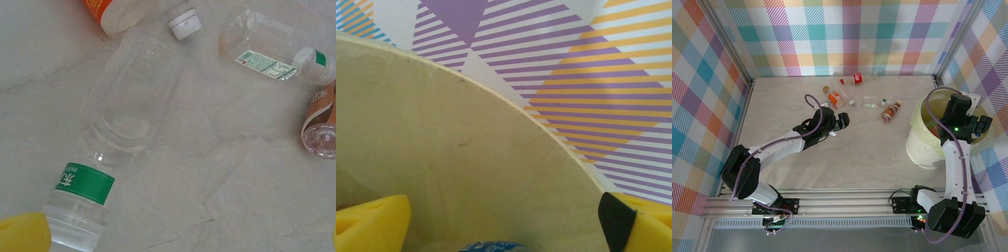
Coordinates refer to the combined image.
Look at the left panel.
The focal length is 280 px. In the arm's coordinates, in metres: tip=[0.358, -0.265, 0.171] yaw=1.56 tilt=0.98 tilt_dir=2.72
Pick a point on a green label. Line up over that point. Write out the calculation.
Green label: at (85, 184)
Spot straight below the gripper: (101, 236)
Gap right in the picture ≈ -0.015 m
Gap up in the picture ≈ 0.030 m
Picture right, in the arm's axes = (cos(yaw), sin(yaw)) = (cos(1.56), sin(1.56)) = (0.011, 1.000)
Picture up, in the arm's axes = (-sin(yaw), cos(yaw)) = (-1.000, 0.011)
Move = gap right · picture right + gap up · picture up = -0.015 · (0.011, 1.000) + 0.030 · (-1.000, 0.011) = (-0.030, -0.015) m
Goal = tip + move = (0.358, -0.265) + (-0.030, -0.015) = (0.328, -0.280) m
Length of the move = √((-0.030)² + (-0.015)²) = 0.034 m
Lined up already (within 0.02 m)? 0.034 ≥ 0.02, so no
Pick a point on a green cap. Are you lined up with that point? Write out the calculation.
Green cap: at (320, 59)
Spot straight below the gripper: (101, 236)
Gap right in the picture ≈ 0.244 m
Gap up in the picture ≈ 0.206 m
Picture right, in the arm's axes = (cos(yaw), sin(yaw)) = (cos(1.56), sin(1.56)) = (0.011, 1.000)
Picture up, in the arm's axes = (-sin(yaw), cos(yaw)) = (-1.000, 0.011)
Move = gap right · picture right + gap up · picture up = 0.244 · (0.011, 1.000) + 0.206 · (-1.000, 0.011) = (-0.203, 0.246) m
Goal = tip + move = (0.358, -0.265) + (-0.203, 0.246) = (0.155, -0.019) m
Length of the move = √((-0.203)² + 0.246²) = 0.319 m
Lined up (within 0.02 m)? 0.319 ≥ 0.02, so no
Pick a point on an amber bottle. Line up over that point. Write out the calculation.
Amber bottle: at (329, 122)
Spot straight below the gripper: (101, 236)
Gap right in the picture ≈ 0.229 m
Gap up in the picture ≈ 0.114 m
Picture right, in the arm's axes = (cos(yaw), sin(yaw)) = (cos(1.56), sin(1.56)) = (0.011, 1.000)
Picture up, in the arm's axes = (-sin(yaw), cos(yaw)) = (-1.000, 0.011)
Move = gap right · picture right + gap up · picture up = 0.229 · (0.011, 1.000) + 0.114 · (-1.000, 0.011) = (-0.111, 0.230) m
Goal = tip + move = (0.358, -0.265) + (-0.111, 0.230) = (0.247, -0.035) m
Length of the move = √((-0.111)² + 0.230²) = 0.255 m
Lined up already (within 0.02 m)? 0.255 ≥ 0.02, so no
